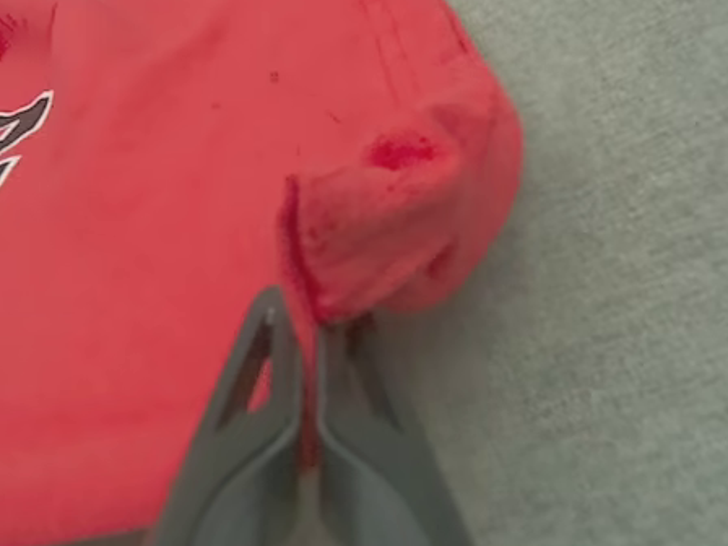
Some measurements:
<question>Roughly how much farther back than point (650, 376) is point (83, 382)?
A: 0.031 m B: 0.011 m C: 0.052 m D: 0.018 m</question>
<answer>A</answer>
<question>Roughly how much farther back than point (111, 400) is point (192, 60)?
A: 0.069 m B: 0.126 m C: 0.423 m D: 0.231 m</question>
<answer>A</answer>
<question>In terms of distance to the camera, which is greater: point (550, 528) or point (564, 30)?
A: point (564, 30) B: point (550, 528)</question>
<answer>A</answer>
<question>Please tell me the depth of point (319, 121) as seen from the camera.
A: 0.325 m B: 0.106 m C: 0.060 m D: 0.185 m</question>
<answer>D</answer>
